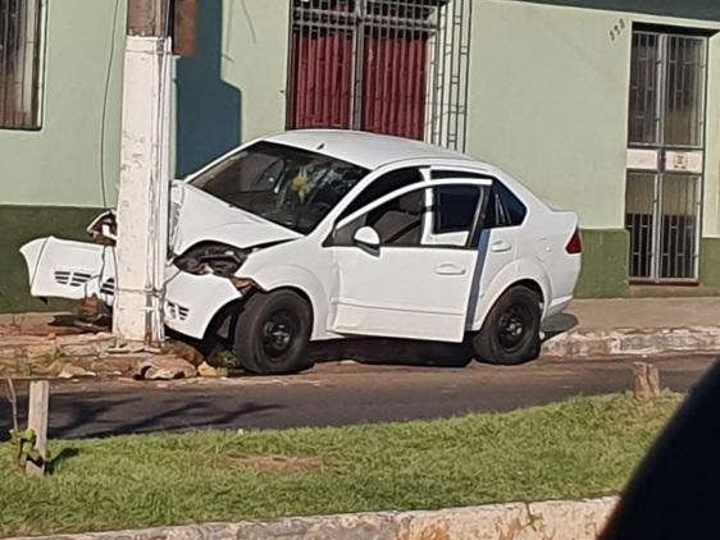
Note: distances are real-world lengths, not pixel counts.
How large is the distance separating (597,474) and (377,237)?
5.31 metres

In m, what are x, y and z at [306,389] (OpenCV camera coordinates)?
(-0.38, 0.85, 12.40)

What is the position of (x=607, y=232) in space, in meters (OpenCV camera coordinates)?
(2.76, -0.42, 19.40)

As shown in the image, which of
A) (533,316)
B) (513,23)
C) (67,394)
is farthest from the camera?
(513,23)

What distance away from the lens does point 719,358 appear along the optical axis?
2.57 meters

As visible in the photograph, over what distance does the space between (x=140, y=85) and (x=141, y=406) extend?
2.94 meters

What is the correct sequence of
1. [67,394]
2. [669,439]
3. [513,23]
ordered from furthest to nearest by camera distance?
1. [513,23]
2. [67,394]
3. [669,439]

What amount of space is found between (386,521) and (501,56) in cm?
1226

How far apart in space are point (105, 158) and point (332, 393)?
4882 mm

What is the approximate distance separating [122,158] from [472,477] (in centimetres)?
599

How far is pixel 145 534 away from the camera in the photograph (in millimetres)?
6479

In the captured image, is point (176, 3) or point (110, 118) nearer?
point (176, 3)

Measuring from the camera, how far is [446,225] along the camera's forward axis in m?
13.7

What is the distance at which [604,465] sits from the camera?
8393 millimetres

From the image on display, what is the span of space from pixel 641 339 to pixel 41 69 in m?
6.06

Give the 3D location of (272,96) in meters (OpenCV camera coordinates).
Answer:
(-0.86, -1.71, 17.18)

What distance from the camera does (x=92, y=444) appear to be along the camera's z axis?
8.35 m

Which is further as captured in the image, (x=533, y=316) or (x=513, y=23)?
(x=513, y=23)

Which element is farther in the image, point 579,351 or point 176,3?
point 579,351

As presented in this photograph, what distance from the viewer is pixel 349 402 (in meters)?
11.7

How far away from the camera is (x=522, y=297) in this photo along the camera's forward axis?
1426 centimetres

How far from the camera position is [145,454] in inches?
317

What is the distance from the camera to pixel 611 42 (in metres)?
19.5
